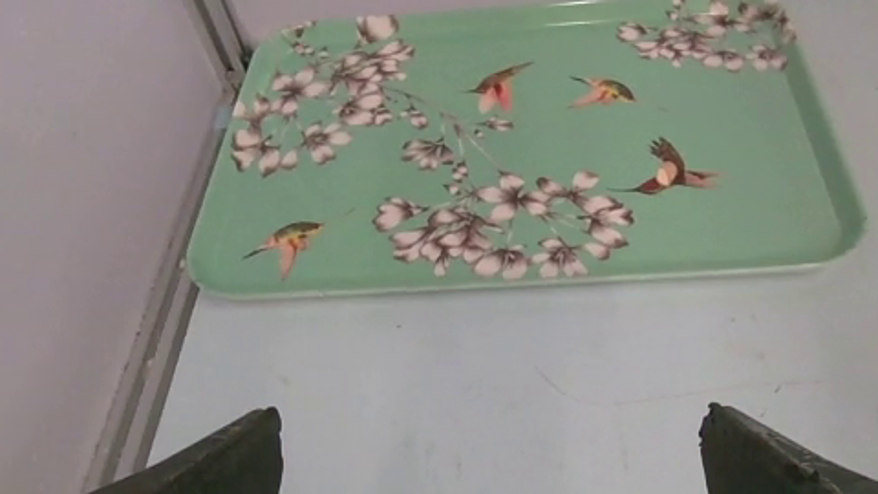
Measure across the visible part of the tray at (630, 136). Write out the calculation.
Actual span ≈ 45.3 cm
Opposite edges: (215, 170), (828, 122)
Apparent span = √((828 − 215)² + (170 − 122)²) = 615 px
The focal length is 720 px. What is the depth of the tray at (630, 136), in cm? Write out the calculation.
Distance = focal length × actual span ÷ apparent span = 720 × 45.3 ÷ 615 = 53.0 cm
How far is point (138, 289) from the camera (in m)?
0.517
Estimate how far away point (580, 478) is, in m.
0.386
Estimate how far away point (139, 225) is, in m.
0.525
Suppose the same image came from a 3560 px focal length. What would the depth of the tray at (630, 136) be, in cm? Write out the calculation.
Distance = focal length × actual span ÷ apparent span = 3560 × 45.3 ÷ 615 = 262.2 cm
